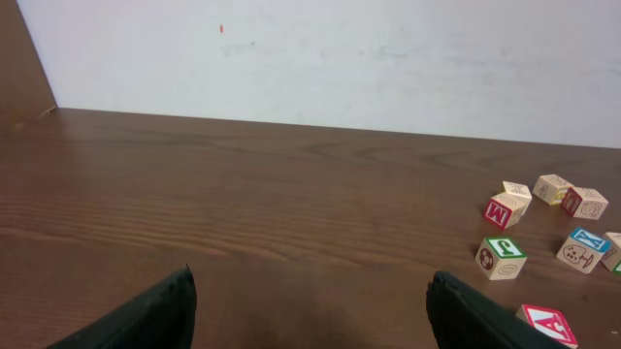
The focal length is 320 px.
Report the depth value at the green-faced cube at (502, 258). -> 29.4 cm
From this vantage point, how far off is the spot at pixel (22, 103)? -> 56.2 cm
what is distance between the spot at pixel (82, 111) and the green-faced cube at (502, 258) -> 73.8 cm
